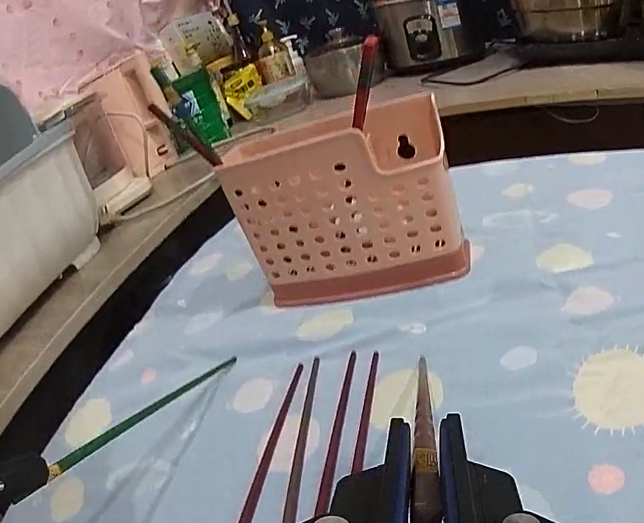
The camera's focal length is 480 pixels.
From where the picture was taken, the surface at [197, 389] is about 39.9cm away.
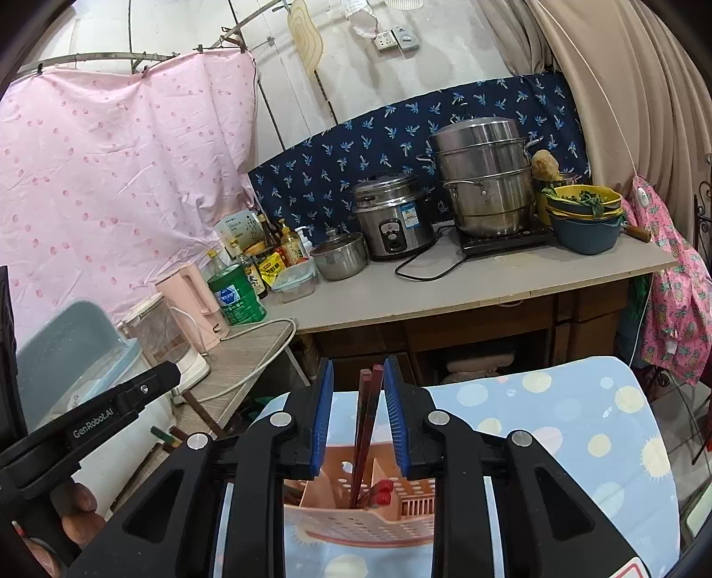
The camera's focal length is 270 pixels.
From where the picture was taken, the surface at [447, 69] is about 79.9cm away.
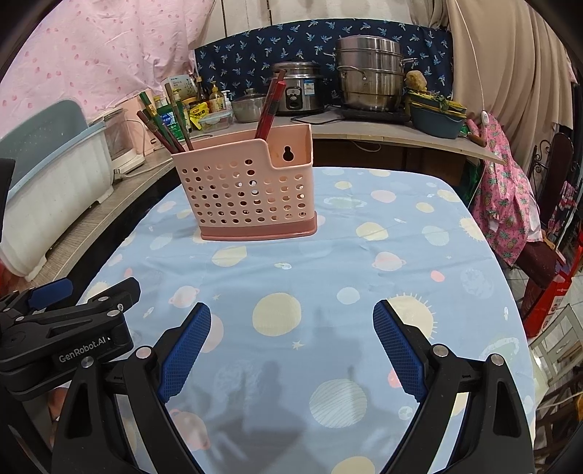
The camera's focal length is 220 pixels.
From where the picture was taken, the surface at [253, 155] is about 24.8cm away.
